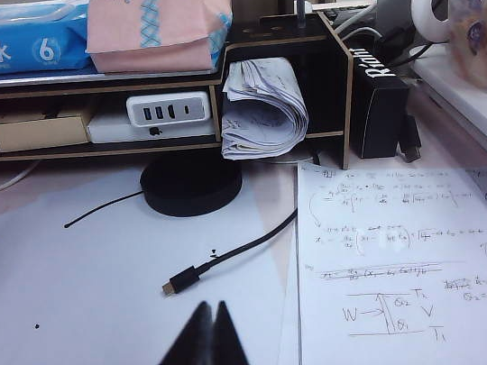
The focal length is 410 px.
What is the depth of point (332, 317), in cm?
27.0
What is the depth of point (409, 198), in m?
0.376
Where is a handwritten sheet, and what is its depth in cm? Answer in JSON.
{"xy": [412, 266], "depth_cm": 30.5}
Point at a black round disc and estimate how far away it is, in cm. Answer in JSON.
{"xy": [190, 187], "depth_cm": 38.4}
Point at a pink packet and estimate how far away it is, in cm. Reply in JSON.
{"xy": [161, 15], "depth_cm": 35.6}
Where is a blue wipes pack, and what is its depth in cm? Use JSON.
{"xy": [19, 36], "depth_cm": 36.5}
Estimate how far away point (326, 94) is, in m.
0.477
